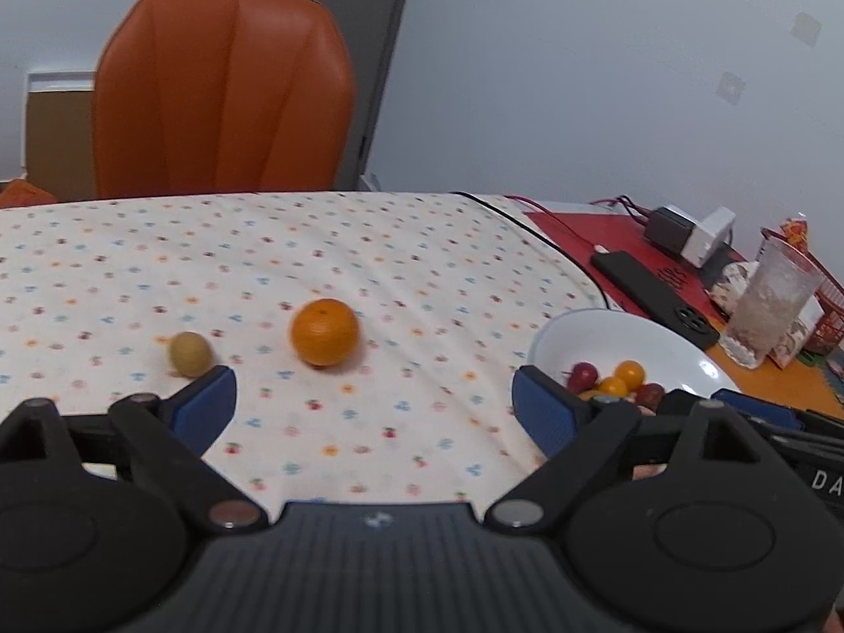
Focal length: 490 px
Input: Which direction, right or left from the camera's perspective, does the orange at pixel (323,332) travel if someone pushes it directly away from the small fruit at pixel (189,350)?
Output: right
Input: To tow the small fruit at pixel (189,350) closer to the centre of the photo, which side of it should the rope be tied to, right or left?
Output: right
